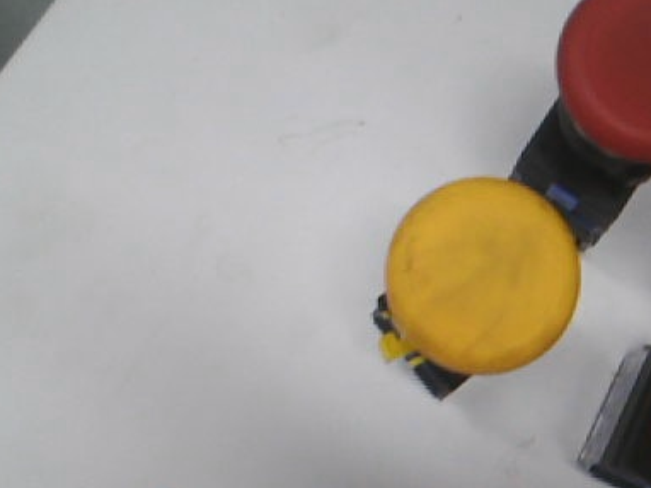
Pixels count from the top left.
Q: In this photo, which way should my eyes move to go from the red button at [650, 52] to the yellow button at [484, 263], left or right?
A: Left.
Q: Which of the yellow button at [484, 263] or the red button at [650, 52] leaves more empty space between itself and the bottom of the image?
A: The red button.
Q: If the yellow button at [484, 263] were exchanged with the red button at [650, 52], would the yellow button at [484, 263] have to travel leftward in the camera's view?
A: No.
